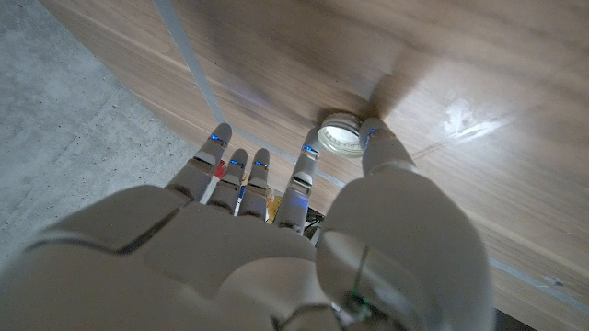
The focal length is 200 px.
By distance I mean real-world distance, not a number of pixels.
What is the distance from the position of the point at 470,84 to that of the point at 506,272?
0.298 metres

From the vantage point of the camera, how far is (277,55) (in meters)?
0.132

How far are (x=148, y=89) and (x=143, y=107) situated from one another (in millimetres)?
149

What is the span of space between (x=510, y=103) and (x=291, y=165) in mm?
235

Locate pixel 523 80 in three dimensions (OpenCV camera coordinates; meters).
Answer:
(0.093, -0.033, 0.081)

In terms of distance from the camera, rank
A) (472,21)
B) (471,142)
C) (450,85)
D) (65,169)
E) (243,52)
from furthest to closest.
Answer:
(65,169)
(243,52)
(471,142)
(450,85)
(472,21)

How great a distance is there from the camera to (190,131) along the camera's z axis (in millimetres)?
422

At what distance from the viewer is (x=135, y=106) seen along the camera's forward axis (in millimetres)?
416

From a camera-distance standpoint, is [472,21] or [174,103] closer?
[472,21]

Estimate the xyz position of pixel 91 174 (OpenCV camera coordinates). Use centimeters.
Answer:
(-38.2, 0.7, 39.1)

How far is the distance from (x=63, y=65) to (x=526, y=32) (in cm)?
46.6

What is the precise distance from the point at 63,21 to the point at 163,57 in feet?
0.547

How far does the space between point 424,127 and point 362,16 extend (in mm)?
72

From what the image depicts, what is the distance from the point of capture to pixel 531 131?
0.316 feet

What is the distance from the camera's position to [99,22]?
208 millimetres

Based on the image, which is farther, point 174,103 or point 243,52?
point 174,103

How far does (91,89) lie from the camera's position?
33.1 centimetres

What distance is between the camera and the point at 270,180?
1.514 feet

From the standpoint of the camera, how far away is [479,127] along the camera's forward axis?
0.107 metres

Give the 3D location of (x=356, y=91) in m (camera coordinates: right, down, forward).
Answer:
(0.041, -0.045, 0.126)

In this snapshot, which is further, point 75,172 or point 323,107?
point 75,172

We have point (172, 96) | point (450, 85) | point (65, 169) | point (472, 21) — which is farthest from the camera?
point (65, 169)

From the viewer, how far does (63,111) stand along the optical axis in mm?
309
